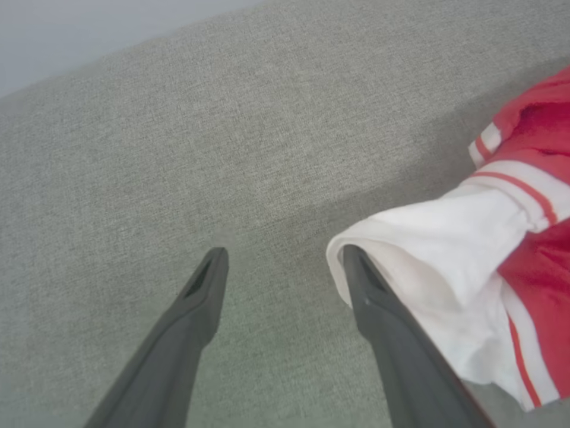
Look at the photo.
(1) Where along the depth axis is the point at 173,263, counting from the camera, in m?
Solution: 0.189 meters.
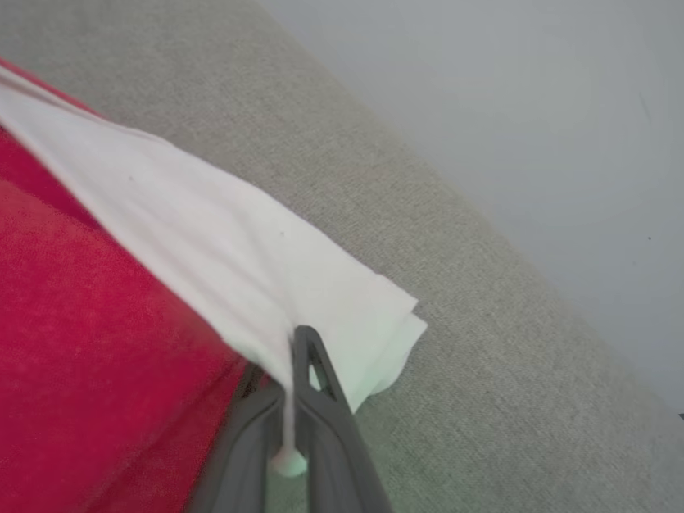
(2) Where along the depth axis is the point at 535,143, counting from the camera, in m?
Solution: 0.364 meters.
